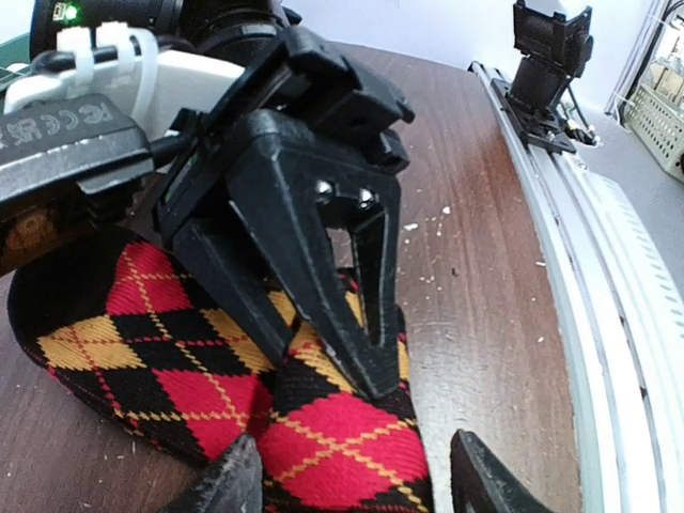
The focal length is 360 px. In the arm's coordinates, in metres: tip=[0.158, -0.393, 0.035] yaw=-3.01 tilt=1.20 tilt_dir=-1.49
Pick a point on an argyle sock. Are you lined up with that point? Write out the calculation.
Argyle sock: at (120, 325)
Going straight down, the gripper lands at: (355, 450)
Offset right in the picture ≈ -0.092 m
Offset up in the picture ≈ 0.038 m
Picture right, in the arm's axes = (cos(yaw), sin(yaw)) = (cos(-3.01), sin(-3.01)) = (-0.991, -0.131)
Picture up, in the arm's axes = (-sin(yaw), cos(yaw)) = (0.131, -0.991)
Move = offset right * picture right + offset up * picture up = -0.092 * (-0.991, -0.131) + 0.038 * (0.131, -0.991) = (0.096, -0.026) m
Goal = tip + move = (0.158, -0.393) + (0.096, -0.026) = (0.254, -0.419) m
Length of the move = sqrt(0.096^2 + (-0.026)^2) = 0.099 m
Lined up (within 0.02 m)? 0.099 >= 0.02, so no
